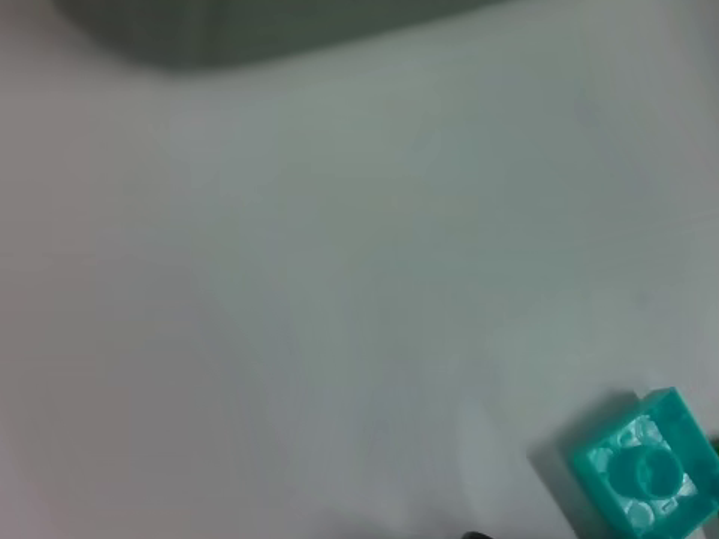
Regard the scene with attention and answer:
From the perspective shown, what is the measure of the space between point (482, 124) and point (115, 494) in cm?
13.3

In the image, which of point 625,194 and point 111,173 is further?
point 625,194

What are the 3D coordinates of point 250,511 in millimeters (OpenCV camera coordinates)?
(-25, 56, 210)

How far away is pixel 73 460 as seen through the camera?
20.3 centimetres

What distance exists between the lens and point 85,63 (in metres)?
0.223

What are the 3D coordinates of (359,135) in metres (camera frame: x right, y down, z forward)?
(0.000, -0.035, 0.238)

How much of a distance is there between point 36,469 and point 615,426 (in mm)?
138

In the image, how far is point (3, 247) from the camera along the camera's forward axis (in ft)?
0.685

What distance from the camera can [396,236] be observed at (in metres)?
0.234

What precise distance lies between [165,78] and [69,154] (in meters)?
0.030

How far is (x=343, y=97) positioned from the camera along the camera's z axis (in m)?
0.239

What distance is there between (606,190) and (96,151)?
136 millimetres

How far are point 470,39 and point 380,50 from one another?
0.027 metres

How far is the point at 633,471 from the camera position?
0.736 ft

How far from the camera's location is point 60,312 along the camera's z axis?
20.9cm

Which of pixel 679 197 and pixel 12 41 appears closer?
pixel 12 41

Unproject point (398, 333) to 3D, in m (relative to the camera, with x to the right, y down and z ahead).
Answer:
(0.010, 0.016, 0.229)

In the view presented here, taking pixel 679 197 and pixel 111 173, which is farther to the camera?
pixel 679 197

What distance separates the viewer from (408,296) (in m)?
0.232

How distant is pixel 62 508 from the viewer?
200 mm

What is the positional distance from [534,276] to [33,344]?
126 millimetres
